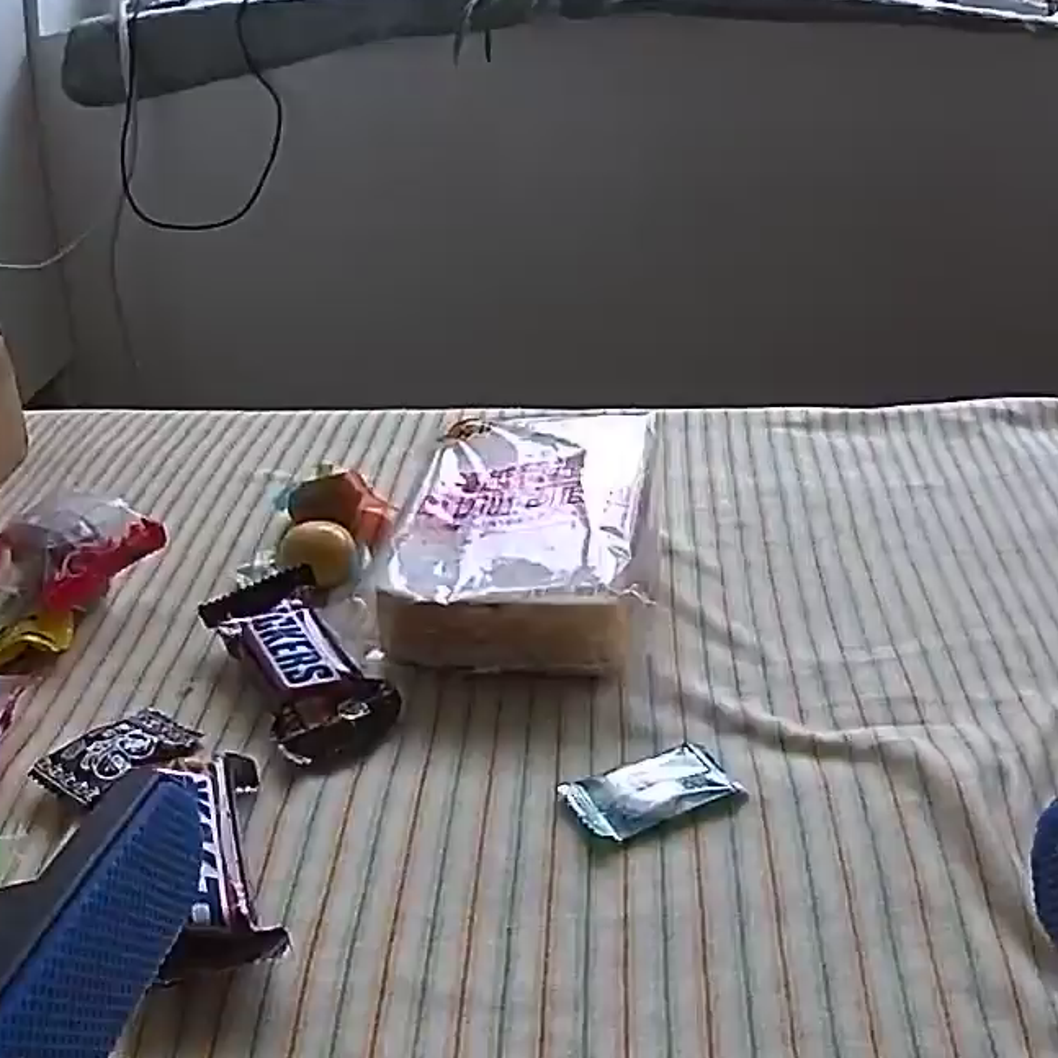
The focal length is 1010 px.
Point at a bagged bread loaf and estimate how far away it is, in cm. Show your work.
Position in the image: (517, 563)
Edge pixels: (388, 540), (653, 543)
Apparent span = sqrt((653 - 388)**2 + (543 - 540)**2) = 265 px
True span ~ 8.8 cm
Distance from the camera = focal length * true span / apparent span = 1010 * 8.8 / 265 = 33.5 cm
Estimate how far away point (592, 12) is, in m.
0.728
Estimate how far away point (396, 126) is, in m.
0.770
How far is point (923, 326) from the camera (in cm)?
84.8
